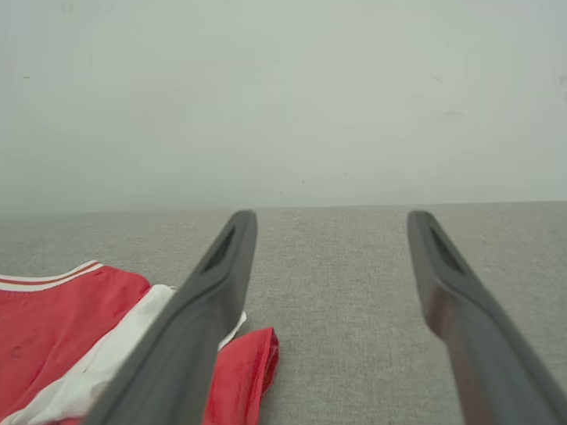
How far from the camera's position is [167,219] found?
18.51 inches

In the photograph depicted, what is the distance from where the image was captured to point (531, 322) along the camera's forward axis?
0.250 metres

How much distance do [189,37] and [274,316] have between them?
43.4 cm

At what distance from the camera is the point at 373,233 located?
37.9 cm

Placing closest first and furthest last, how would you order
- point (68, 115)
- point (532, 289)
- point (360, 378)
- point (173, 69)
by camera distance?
point (360, 378), point (532, 289), point (173, 69), point (68, 115)

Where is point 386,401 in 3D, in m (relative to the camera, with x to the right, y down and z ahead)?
(0.060, 0.109, 0.217)

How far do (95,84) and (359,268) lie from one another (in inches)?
19.95

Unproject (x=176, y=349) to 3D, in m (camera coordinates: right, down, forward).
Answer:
(-0.019, 0.025, 0.072)

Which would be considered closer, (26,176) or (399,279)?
(399,279)

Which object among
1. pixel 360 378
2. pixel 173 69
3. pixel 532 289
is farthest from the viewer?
pixel 173 69

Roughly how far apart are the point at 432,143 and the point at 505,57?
0.496 feet

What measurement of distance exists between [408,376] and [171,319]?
7.73 inches

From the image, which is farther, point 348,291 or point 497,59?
point 497,59

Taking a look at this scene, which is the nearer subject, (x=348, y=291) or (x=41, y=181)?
(x=348, y=291)

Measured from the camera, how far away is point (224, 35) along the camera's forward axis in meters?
0.536

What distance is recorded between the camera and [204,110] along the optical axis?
23.28 inches

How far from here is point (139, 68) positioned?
0.579 meters

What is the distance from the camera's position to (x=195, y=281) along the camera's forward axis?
0.282 feet

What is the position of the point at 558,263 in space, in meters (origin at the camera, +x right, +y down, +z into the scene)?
(0.237, 0.045, 0.304)

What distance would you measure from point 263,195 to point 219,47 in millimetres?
235

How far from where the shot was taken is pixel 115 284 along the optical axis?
0.326 metres

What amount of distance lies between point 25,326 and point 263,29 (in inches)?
17.19

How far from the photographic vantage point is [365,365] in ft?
0.783
